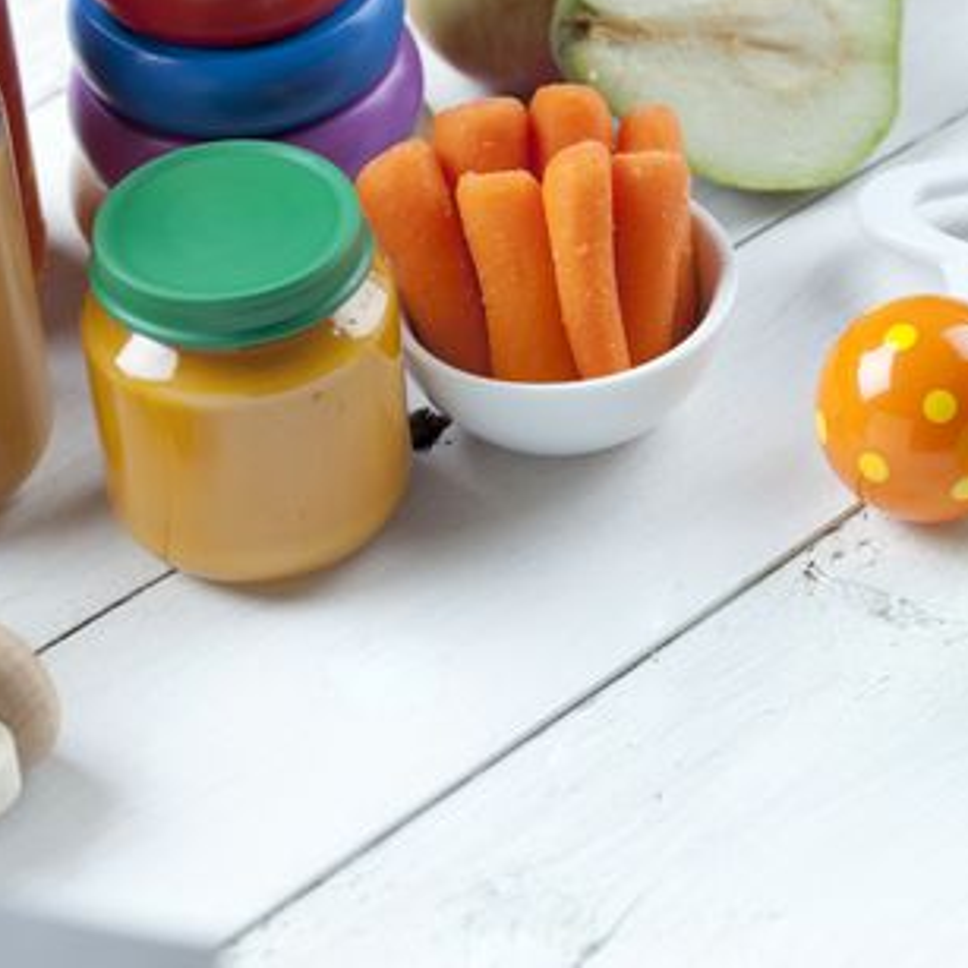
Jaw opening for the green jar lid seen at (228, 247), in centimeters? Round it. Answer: 5
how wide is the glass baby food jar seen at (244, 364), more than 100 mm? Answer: no
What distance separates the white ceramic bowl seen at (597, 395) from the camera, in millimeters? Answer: 829
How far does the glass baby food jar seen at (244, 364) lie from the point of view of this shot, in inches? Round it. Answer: 31
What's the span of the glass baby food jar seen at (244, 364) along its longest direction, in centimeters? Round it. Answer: 8
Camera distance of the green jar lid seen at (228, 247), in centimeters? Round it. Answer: 79
